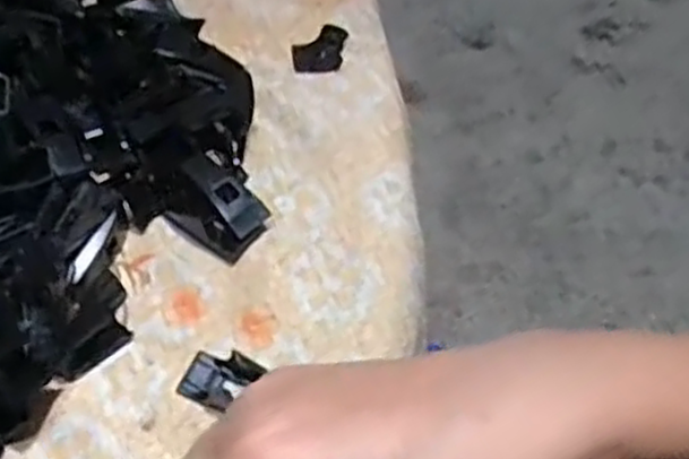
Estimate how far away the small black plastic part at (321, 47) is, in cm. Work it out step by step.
Edge pixels: (291, 48), (343, 48)
True size ≈ 2.5 cm
Apparent size = 343 - 291 = 52 px
Focal length ≈ 830 px
Distance from the camera = focal length · true size / apparent size = 830 · 2.5 / 52 = 39.9 cm
